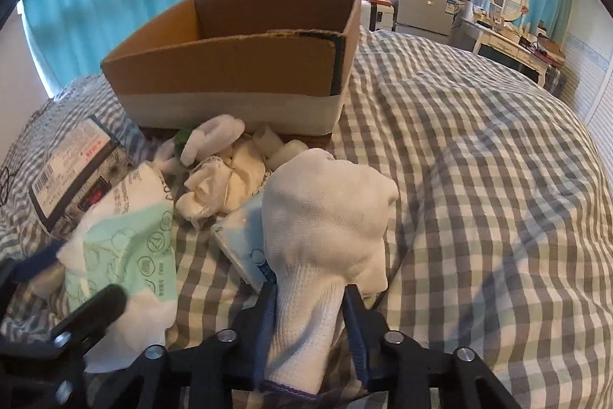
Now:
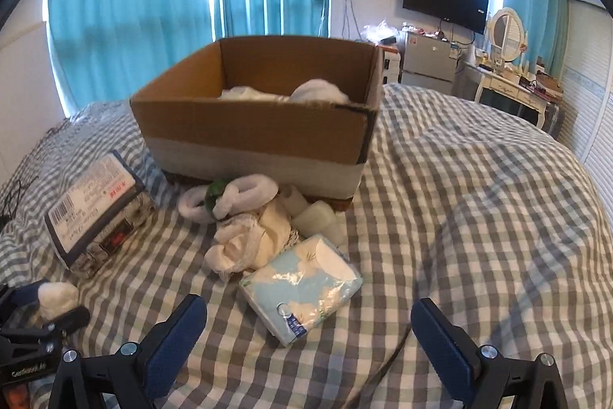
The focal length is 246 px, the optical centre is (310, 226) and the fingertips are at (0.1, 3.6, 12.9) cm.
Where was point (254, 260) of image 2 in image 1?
[225, 203]
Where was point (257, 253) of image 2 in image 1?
[227, 196]
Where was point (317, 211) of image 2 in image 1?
[292, 149]
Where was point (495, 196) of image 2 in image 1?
[488, 140]
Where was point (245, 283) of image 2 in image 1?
[217, 228]
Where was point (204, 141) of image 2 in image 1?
[172, 89]
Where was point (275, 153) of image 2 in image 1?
[245, 92]
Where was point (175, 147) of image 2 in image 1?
[148, 101]
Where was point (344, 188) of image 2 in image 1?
[320, 124]
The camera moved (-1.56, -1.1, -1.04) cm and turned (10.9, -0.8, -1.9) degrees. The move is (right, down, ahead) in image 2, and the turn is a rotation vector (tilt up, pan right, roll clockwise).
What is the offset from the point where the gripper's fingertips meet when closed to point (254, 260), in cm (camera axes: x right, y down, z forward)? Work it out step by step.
Match in image 1: (225, 203)
Lens distortion: too large to triangulate
Estimated depth: about 16.3 cm
Right of the camera = (x - centre x) * depth / focal length = (254 - 310) * 16.3 / 246 = -3.7 cm
Down from the camera = (y - centre y) * depth / focal length = (260 - 226) * 16.3 / 246 = 2.3 cm
From the fingertips = (right, down, depth) - fingertips = (-3.7, 2.3, 16.3) - (0.1, 3.6, 12.9) = (-3.8, -1.3, 3.4) cm
Between the fingers? no
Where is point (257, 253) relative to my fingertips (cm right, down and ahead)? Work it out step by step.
Match in image 1: (227, 196)
Lens distortion: too large to triangulate
Estimated depth: about 16.3 cm
Right of the camera = (x - centre x) * depth / focal length = (257 - 310) * 16.3 / 246 = -3.5 cm
Down from the camera = (y - centre y) * depth / focal length = (253 - 226) * 16.3 / 246 = 1.8 cm
From the fingertips = (right, down, depth) - fingertips = (-3.5, 1.8, 16.3) - (0.1, 3.6, 12.9) = (-3.6, -1.8, 3.4) cm
Between the fingers? no
